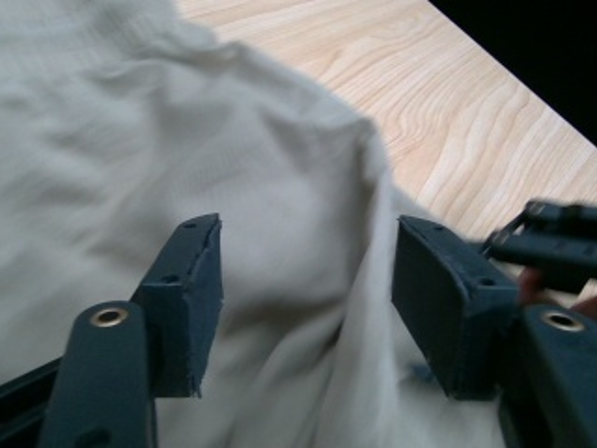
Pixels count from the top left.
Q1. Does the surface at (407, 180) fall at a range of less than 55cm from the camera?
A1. yes

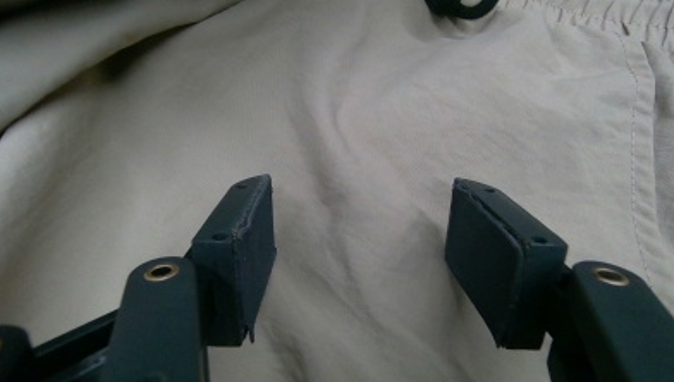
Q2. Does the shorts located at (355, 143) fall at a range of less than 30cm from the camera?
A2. yes

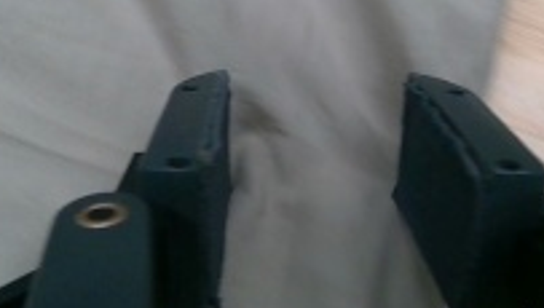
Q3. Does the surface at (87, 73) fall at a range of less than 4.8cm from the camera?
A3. no

